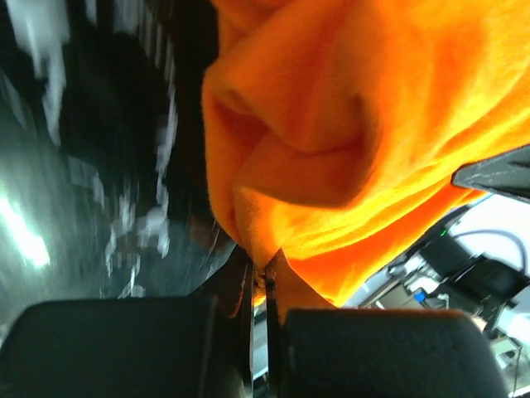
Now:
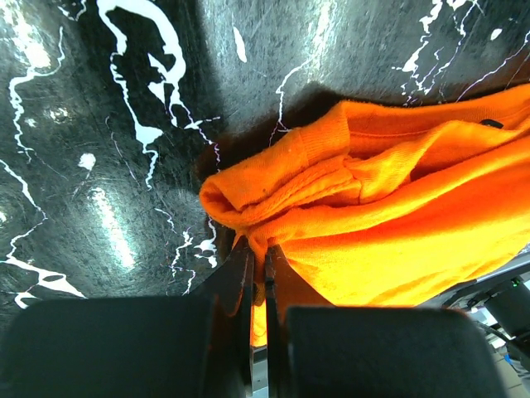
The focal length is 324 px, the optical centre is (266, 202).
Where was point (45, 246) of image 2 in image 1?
out of view
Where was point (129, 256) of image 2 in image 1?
[39, 248]
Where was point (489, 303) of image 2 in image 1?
[424, 252]
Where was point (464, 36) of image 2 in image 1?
out of view
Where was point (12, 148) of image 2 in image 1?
out of view
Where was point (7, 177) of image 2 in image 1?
out of view
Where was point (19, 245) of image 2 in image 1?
out of view
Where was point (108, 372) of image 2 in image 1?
on the gripper
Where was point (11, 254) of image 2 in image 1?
out of view
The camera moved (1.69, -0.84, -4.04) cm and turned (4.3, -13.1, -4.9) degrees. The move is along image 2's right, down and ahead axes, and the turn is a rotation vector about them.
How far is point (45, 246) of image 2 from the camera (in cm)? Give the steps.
In image 1: out of view, so can't triangulate
Depth by eye ~ 12.1 cm
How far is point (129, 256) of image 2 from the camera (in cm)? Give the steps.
In image 1: (39, 248)
Lens distortion: small
With the camera's turn undone = (39, 248) rotated by (-4.3, 13.1, 4.9) degrees = (130, 252)
Disparity in y = 252 - 256 = -4 px, too small to triangulate
Depth by eye ~ 14.4 cm
